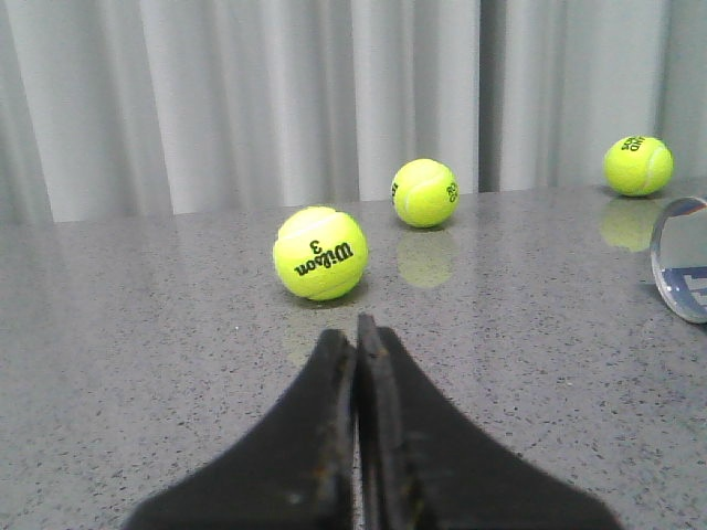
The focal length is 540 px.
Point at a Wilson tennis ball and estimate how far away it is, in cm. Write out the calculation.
Location: (639, 160)
Edge pixels: (639, 136), (639, 195)
Size in pixels = 195 - 136 = 59 px
Real size ≈ 6.4 cm
Depth = focal length · real size / size in pixels = 540 · 6.4 / 59 = 58.6 cm
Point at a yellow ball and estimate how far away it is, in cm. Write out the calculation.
Location: (320, 248)
Edge pixels: (277, 238), (363, 269)
Size in pixels = √((363 - 277)² + (269 - 238)²) = 91 px
Real size ≈ 6.5 cm
Depth = focal length · real size / size in pixels = 540 · 6.5 / 91 = 38.6 cm
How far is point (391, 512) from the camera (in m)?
0.07
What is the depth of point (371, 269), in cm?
45.2
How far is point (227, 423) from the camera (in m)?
0.27
